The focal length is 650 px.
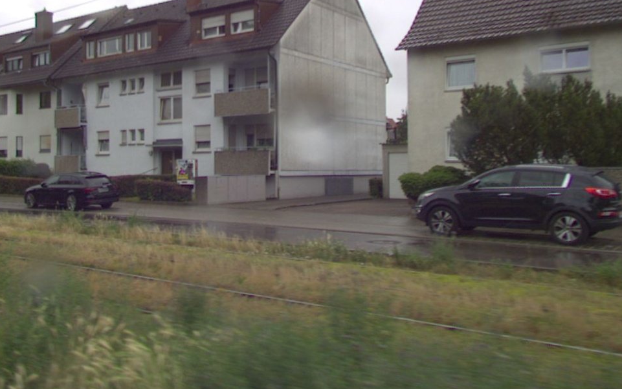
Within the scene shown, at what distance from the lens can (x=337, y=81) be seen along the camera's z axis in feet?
111

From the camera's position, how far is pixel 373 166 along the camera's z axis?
37500 millimetres

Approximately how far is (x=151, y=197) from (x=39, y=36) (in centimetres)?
2353

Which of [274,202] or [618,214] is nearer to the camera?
[618,214]

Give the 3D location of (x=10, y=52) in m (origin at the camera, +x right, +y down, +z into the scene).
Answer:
(-23.21, -10.69, 46.74)

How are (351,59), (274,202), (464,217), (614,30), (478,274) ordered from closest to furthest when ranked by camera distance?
1. (478,274)
2. (464,217)
3. (614,30)
4. (274,202)
5. (351,59)

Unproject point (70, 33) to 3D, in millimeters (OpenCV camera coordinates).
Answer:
(-17133, -11184, 43745)

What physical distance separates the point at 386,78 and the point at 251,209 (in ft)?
52.2

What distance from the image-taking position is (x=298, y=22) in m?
30.7

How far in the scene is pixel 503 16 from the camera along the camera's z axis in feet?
82.9

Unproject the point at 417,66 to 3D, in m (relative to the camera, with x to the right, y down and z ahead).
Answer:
(4.09, -4.88, 26.06)

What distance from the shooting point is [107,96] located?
3619cm

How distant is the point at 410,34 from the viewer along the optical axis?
26.8 meters

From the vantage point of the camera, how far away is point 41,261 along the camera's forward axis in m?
10.8

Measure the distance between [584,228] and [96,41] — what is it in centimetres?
3001

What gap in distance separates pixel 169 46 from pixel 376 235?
21.6 metres

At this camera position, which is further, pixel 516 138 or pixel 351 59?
pixel 351 59

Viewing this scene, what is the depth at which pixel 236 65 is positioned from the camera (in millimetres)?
31325

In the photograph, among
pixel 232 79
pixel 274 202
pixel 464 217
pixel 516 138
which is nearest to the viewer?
pixel 464 217

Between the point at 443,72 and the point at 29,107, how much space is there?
27.3m

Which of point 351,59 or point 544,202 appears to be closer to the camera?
point 544,202

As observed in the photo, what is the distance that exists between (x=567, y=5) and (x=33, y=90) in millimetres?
30952

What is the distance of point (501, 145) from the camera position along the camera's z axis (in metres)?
18.1
